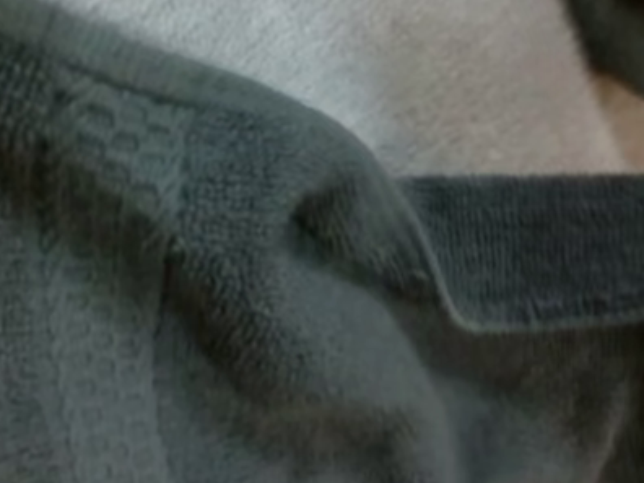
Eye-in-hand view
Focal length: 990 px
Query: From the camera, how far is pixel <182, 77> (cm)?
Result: Approximately 21.6 cm.
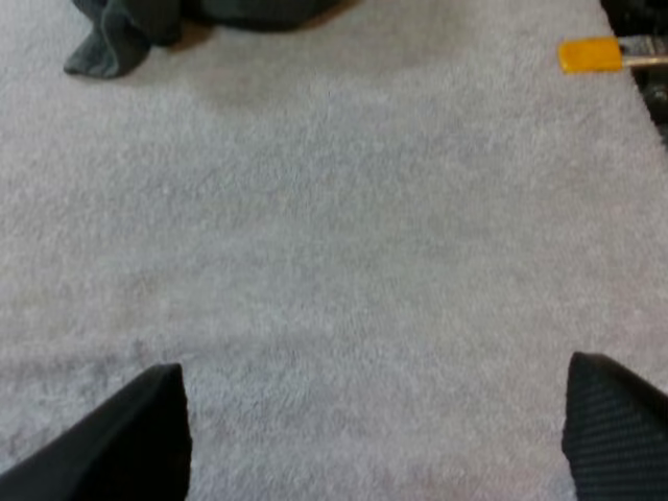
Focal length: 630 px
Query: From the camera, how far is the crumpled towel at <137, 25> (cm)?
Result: Approximately 41.5 cm.
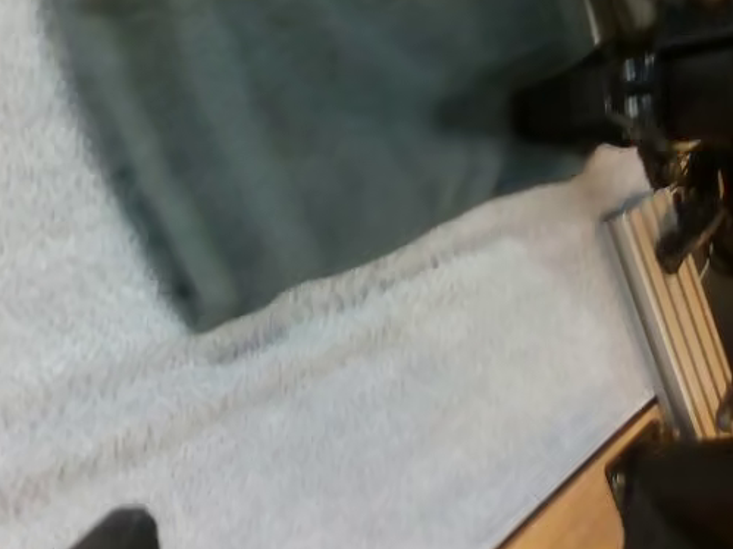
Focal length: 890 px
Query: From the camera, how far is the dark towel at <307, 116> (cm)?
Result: Approximately 41.6 cm.
